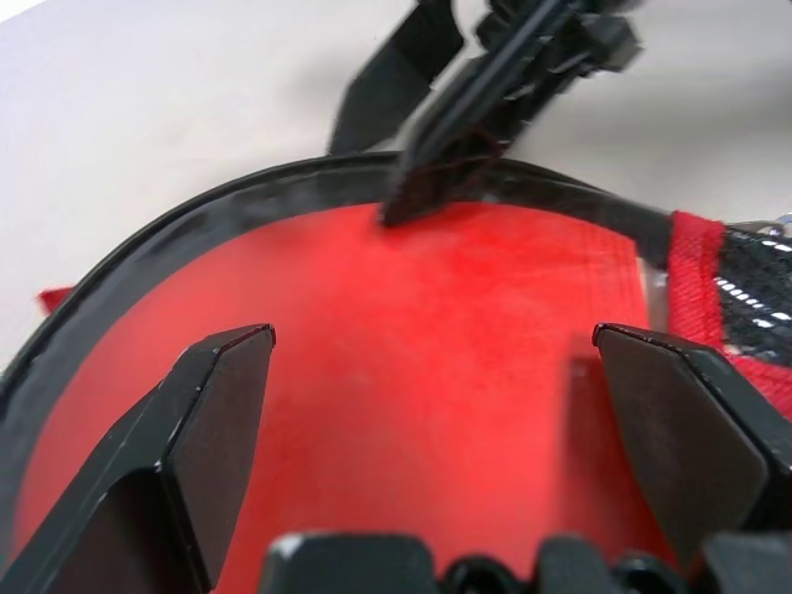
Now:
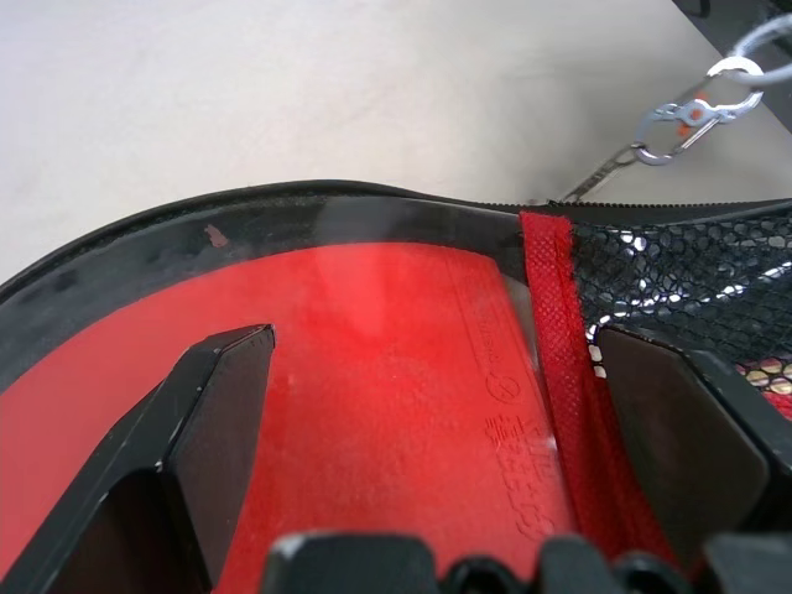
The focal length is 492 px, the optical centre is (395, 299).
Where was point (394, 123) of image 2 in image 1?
hidden
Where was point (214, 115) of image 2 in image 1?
hidden
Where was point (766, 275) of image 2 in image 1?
out of view
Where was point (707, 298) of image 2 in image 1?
out of view
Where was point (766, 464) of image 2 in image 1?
on the gripper
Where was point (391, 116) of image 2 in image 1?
hidden
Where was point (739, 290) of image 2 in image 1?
out of view
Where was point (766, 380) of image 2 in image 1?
out of view
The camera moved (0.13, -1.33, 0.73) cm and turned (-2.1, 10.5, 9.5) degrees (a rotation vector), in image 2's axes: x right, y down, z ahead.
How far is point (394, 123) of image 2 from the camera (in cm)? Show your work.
Same point in image 1: hidden, so can't triangulate
Estimated depth: about 22.9 cm
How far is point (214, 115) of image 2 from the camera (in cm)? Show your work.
Same point in image 1: hidden, so can't triangulate
Estimated depth: about 24.1 cm
